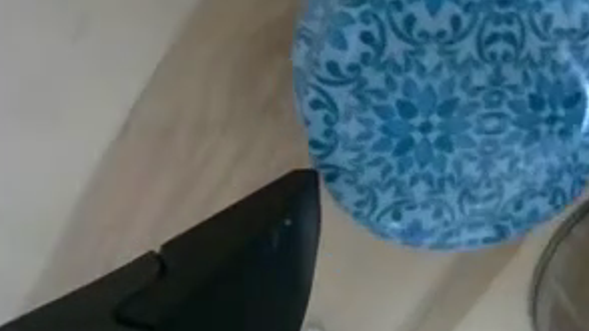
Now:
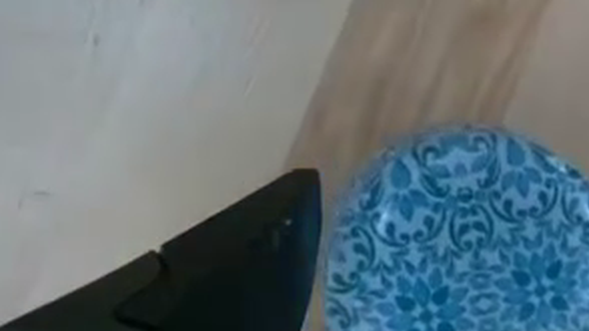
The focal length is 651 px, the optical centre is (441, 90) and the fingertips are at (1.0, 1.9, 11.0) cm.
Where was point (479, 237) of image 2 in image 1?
[506, 51]
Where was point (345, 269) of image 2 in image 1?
[344, 59]
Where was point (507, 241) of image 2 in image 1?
[535, 61]
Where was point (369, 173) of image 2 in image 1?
out of view
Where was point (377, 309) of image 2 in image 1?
[373, 111]
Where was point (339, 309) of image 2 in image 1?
[327, 103]
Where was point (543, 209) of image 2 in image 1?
[582, 33]
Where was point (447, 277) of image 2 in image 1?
[460, 89]
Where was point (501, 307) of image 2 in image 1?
[508, 130]
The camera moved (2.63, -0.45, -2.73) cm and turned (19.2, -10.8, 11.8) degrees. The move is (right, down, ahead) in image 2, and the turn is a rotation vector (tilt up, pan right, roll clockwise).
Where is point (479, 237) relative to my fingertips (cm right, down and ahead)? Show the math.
Same point in image 1: (506, 51)
Lens distortion: small
Corrected for the turn = (506, 51) rotated by (-19.2, 10.8, -11.8) degrees = (652, 248)
Shift in x = 652 - 479 = 173 px
Pixels from centre = 652 - 441 = 211 px
Depth = (focal length * move right - pixels from centre * move ahead) / shift = (651 * 2.63 - 211 * (-2.73)) / 173 = (1712.13 - (-576.03)) / 173 = 2288.16 / 173 = 13.2 cm
Right of the camera = (x - centre x) * depth / focal length = (479 - 441) * 13.2 / 651 = 0.8 cm
Down from the camera = (y - centre y) * depth / focal length = (237 - 90) * 13.2 / 651 = 3.0 cm
Offset = (right, down, depth) - fingertips = (0.8, 3.0, 13.2) - (1.0, 1.9, 11.0) = (-0.2, 1.1, 2.2) cm
Between the fingers? no
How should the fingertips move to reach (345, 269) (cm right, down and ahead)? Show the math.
Same point in image 1: (344, 59)
Lens distortion: small
Corrected for the turn = (344, 59) rotated by (-19.2, 10.8, -11.8) degrees = (485, 289)
Shift in x = 485 - 345 = 140 px
Pixels from centre = 485 - 441 = 44 px
Depth = (focal length * move right - pixels from centre * move ahead) / shift = (651 * 2.63 - 44 * (-2.73)) / 140 = (1712.13 - (-120.12)) / 140 = 1832.25 / 140 = 13.1 cm
Right of the camera = (x - centre x) * depth / focal length = (345 - 441) * 13.1 / 651 = -1.9 cm
Down from the camera = (y - centre y) * depth / focal length = (269 - 90) * 13.1 / 651 = 3.6 cm
Offset = (right, down, depth) - fingertips = (-1.9, 3.6, 13.1) - (1.0, 1.9, 11.0) = (-2.9, 1.7, 2.1) cm
Between the fingers? no
